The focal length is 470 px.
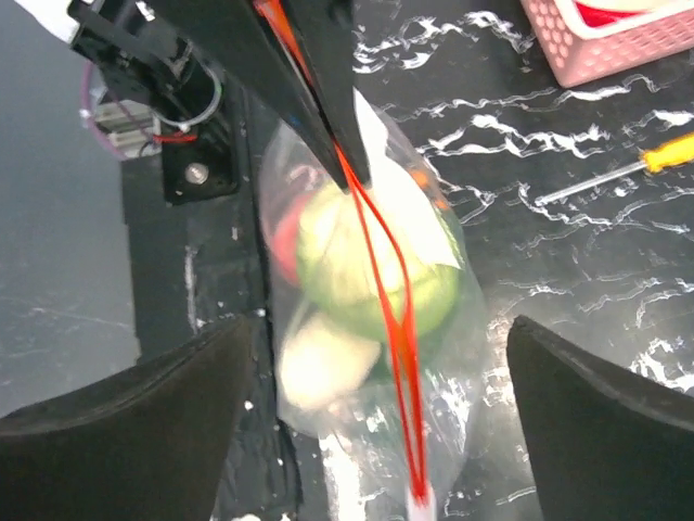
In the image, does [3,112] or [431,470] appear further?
[3,112]

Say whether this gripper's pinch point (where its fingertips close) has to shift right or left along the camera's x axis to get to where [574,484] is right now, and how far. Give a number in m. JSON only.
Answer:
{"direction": "right", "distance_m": 0.038}

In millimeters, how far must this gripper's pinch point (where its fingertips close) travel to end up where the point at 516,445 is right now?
267

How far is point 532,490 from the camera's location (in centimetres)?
34.3

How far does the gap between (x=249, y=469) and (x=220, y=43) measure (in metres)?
0.345

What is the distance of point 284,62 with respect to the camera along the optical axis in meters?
0.143

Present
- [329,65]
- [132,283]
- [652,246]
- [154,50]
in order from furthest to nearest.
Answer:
[132,283] > [652,246] > [154,50] > [329,65]

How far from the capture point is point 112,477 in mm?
76

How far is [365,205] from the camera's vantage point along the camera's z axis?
0.207 m

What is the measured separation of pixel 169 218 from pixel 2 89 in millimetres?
244

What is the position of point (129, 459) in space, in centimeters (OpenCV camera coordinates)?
(-3.7, 3.4, 8.2)

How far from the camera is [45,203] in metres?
0.471

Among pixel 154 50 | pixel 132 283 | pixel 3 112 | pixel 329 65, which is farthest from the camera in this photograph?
pixel 3 112

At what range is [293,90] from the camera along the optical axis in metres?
0.150

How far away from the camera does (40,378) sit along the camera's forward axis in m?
0.432

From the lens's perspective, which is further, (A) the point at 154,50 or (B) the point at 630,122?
(B) the point at 630,122

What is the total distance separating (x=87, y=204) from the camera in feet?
1.517

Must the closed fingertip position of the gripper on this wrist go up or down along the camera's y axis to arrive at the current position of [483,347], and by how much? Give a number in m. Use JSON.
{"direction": "down", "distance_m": 0.050}

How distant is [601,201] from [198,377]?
37.4cm

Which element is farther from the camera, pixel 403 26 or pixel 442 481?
pixel 403 26

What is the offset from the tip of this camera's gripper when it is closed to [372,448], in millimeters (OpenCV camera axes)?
(11, 128, 220)

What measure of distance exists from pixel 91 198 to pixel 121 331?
13.4 centimetres

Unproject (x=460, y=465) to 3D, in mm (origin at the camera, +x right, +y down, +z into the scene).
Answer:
(88, 159, 356)

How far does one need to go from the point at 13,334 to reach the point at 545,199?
48.9 cm

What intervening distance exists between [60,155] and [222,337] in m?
0.449

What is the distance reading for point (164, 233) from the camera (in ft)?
1.449

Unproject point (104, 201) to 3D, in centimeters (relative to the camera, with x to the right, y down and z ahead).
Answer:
(-22.7, -5.6, 46.0)
